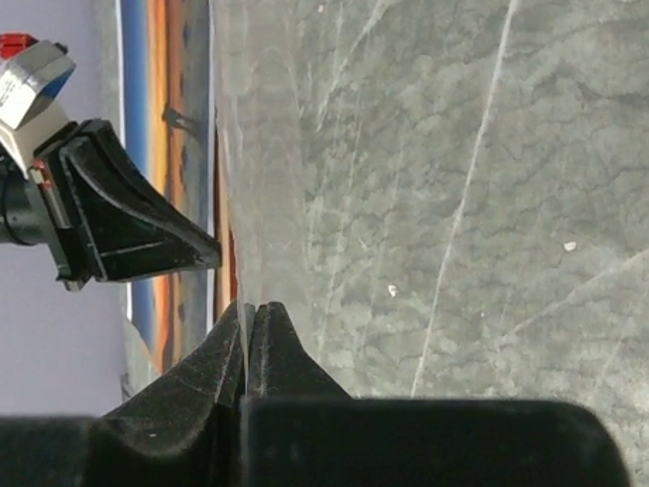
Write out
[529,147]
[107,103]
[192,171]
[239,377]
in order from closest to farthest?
[239,377] → [529,147] → [192,171] → [107,103]

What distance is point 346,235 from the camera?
312 millimetres

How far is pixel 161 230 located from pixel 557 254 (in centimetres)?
26.9

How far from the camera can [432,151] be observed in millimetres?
250

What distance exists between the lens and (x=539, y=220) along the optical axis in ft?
0.682

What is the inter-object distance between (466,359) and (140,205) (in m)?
0.238

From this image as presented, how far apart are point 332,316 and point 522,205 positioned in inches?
5.70

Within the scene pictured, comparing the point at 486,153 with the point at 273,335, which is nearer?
the point at 273,335

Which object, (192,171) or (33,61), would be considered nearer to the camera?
(33,61)

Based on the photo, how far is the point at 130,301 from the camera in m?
0.752

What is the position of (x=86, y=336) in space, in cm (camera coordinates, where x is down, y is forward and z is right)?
(12.9, 83.1, -33.1)

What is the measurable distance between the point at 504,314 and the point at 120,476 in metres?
0.204

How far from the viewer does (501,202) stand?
0.222 metres

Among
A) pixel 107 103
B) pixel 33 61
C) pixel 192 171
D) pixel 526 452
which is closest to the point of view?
pixel 526 452

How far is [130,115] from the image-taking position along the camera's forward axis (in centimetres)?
64.6

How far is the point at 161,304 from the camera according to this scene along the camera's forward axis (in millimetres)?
623

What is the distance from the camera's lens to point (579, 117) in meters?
0.191

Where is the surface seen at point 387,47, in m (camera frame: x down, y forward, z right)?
(-0.085, 0.266, 0.027)

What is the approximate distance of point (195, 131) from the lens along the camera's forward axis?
479 mm

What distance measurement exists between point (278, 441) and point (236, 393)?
2.28 inches

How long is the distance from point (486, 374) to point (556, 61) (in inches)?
4.55

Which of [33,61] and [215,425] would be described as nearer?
[215,425]

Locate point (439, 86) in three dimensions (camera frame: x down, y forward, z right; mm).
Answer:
(-61, 241, 44)
